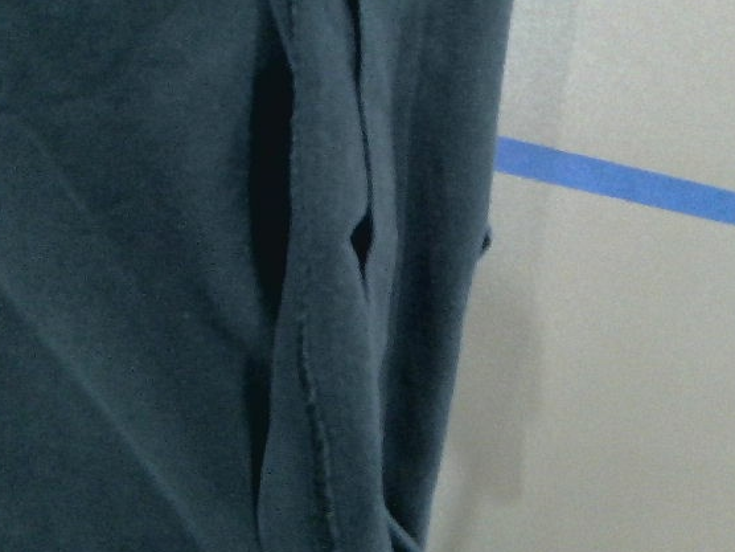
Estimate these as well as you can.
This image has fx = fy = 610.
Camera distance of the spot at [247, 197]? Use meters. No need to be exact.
0.14 meters from the camera.
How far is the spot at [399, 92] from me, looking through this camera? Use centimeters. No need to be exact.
15 centimeters.
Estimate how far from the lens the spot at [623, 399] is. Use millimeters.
Roughly 185 millimeters.
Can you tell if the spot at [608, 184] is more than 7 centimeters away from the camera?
Yep
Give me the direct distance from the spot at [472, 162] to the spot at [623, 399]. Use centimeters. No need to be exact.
9 centimeters
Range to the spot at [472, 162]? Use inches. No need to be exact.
That's 6 inches.
